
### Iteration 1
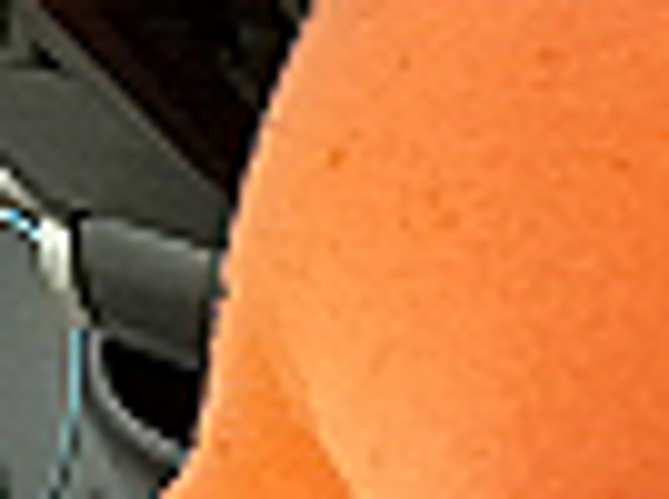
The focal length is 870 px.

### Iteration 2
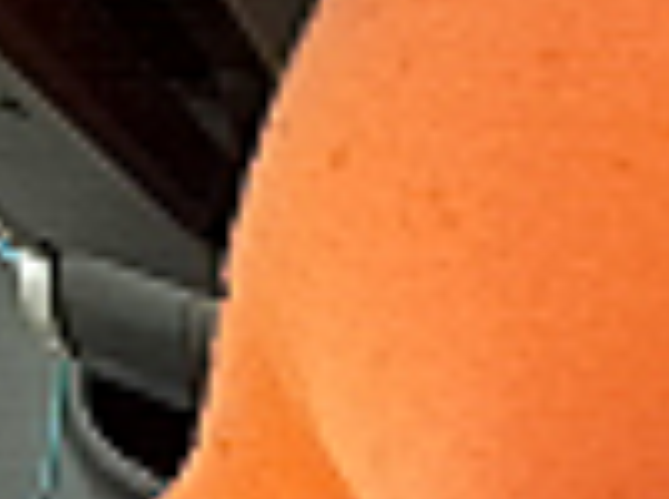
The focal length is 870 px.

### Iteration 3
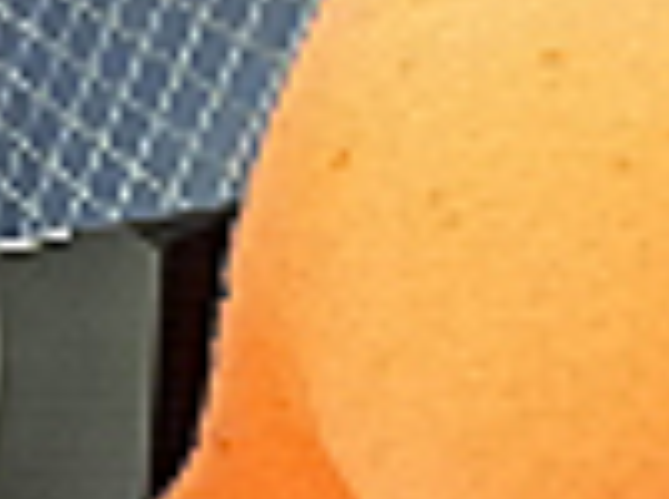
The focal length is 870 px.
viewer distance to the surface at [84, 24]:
34.4 inches
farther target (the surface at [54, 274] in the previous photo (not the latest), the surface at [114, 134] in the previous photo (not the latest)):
The surface at [54, 274] in the previous photo (not the latest)
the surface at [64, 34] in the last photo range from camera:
35.0 inches
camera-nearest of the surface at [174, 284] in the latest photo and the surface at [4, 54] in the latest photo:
The surface at [174, 284] in the latest photo
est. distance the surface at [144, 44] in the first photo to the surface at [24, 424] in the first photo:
13.9 inches
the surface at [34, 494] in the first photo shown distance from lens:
18.2 inches
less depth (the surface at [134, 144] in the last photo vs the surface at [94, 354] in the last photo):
The surface at [94, 354] in the last photo
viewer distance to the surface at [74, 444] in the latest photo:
18.1 inches
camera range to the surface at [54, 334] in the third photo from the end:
18.1 inches
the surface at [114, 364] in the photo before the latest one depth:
13.1 inches
